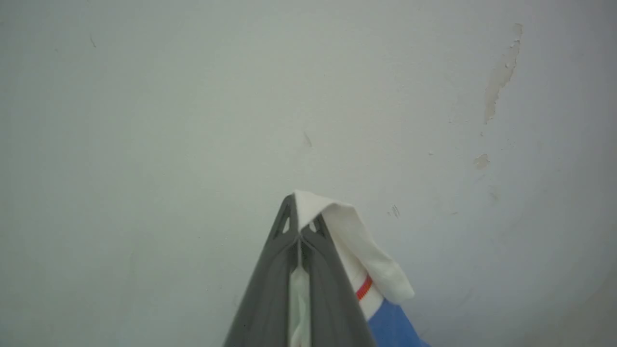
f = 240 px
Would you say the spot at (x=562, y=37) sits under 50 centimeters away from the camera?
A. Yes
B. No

A. Yes

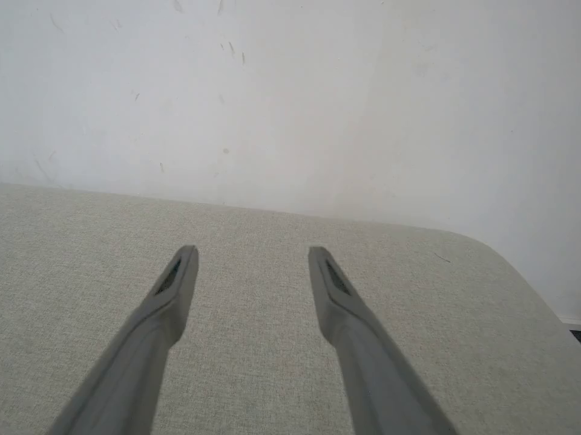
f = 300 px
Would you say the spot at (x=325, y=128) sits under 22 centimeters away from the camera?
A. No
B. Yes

A. No

